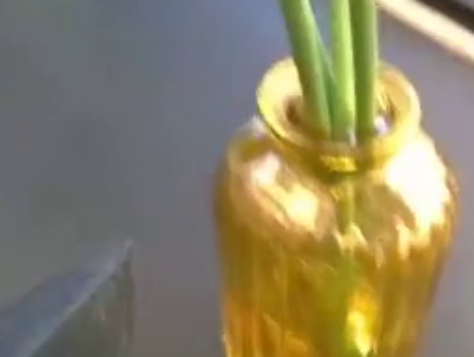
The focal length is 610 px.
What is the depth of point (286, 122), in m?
0.130
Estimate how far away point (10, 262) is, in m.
0.216
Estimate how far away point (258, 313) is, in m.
0.149
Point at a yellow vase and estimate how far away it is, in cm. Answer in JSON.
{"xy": [336, 212], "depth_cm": 12.8}
